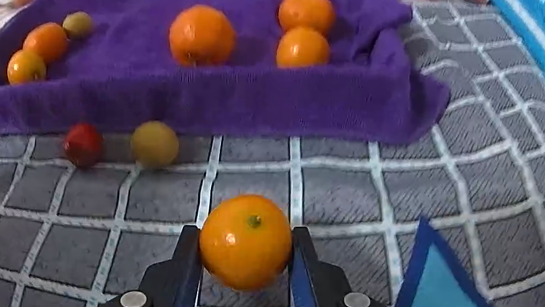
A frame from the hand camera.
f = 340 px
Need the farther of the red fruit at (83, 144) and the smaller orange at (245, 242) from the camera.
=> The red fruit is the farther one.
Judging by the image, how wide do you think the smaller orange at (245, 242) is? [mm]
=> Roughly 29 mm.
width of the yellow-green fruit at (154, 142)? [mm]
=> Around 25 mm across.
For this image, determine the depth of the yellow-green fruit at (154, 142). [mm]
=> About 168 mm.
